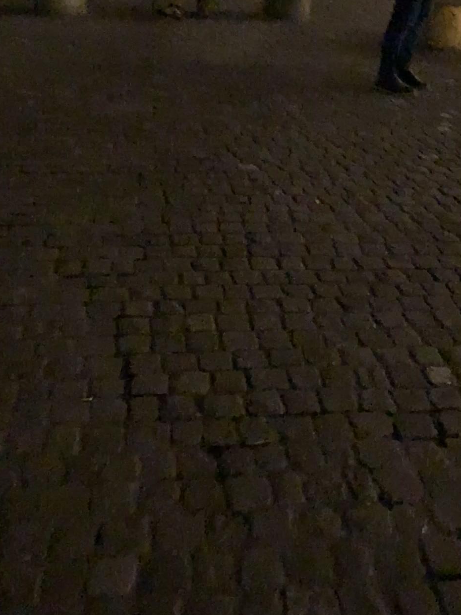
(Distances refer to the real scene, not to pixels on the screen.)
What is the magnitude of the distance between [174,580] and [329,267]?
1481 millimetres

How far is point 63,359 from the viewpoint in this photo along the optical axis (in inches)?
88.3

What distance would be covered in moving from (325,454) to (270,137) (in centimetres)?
259

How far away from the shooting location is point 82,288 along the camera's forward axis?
8.54 ft

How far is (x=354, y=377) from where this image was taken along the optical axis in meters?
2.21

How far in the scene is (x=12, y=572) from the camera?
158 centimetres

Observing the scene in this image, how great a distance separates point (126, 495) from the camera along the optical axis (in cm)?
178

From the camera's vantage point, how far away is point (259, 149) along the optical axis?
4.00m

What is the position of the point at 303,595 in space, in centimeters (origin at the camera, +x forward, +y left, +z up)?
(155, -14, -55)

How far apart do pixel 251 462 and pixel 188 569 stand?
35 centimetres

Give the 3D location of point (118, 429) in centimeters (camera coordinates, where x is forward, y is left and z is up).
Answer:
(198, 27, -30)

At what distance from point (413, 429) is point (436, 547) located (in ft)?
1.29

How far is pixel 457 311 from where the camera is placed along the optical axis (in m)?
2.57

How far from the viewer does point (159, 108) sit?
4.59m

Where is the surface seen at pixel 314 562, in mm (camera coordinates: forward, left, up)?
(1620, -170, -510)

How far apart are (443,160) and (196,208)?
148cm

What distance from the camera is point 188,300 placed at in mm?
2560
